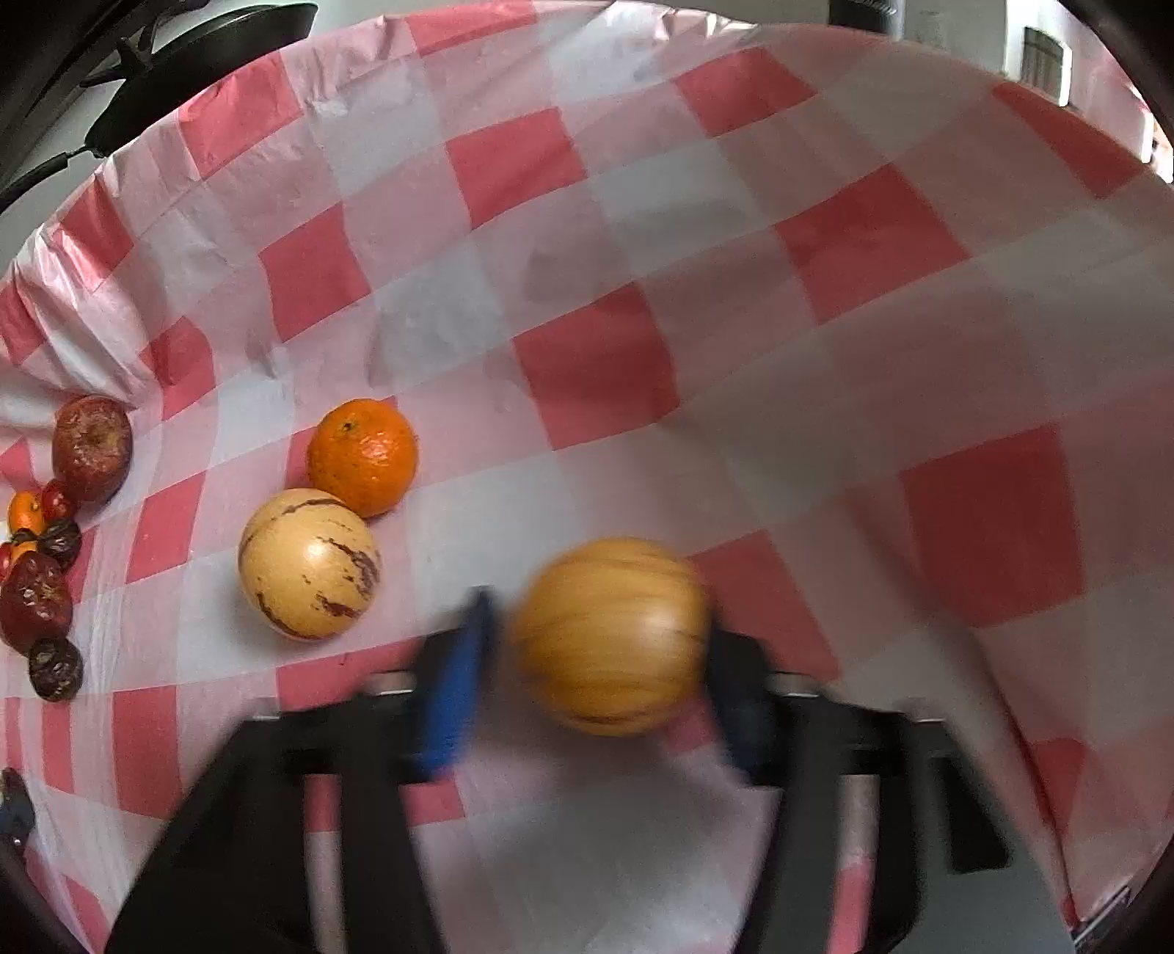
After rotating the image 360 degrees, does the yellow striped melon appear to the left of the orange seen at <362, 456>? no
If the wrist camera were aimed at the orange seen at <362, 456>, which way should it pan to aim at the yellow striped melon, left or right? right
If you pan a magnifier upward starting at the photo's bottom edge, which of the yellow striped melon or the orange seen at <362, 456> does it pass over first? the yellow striped melon
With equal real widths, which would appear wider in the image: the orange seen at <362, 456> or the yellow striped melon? the yellow striped melon
